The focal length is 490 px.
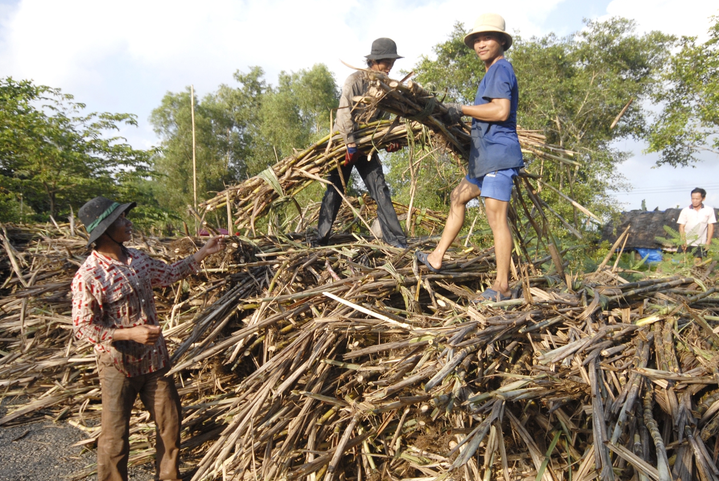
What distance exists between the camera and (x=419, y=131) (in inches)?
149

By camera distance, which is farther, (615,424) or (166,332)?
(166,332)

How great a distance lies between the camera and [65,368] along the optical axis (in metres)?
4.19

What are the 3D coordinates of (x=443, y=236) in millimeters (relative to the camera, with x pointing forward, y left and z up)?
(3405, -587, 24)

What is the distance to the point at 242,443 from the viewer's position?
2.71 m

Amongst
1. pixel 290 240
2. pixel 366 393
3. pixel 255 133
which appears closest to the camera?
pixel 366 393

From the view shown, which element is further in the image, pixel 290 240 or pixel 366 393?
pixel 290 240

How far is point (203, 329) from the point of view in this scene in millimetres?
3537

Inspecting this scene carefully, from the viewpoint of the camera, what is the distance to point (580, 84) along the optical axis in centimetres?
2007

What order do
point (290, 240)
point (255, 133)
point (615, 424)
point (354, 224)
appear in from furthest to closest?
point (255, 133) > point (354, 224) > point (290, 240) > point (615, 424)

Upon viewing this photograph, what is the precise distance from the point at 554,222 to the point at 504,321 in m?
6.22

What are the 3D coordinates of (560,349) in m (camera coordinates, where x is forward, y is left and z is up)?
(2.27, -0.94, -0.51)

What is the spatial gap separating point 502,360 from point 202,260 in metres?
2.20

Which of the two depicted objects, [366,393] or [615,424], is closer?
[615,424]

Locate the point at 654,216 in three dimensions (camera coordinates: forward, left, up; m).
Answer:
(18.60, -11.28, 0.92)

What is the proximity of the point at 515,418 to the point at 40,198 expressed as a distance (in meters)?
14.4

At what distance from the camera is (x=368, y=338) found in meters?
2.97

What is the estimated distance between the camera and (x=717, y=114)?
14067 millimetres

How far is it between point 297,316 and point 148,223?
37.4ft

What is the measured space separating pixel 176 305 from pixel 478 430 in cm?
268

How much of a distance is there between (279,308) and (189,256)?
713mm

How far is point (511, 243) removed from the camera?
3.15 m

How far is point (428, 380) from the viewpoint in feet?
7.99
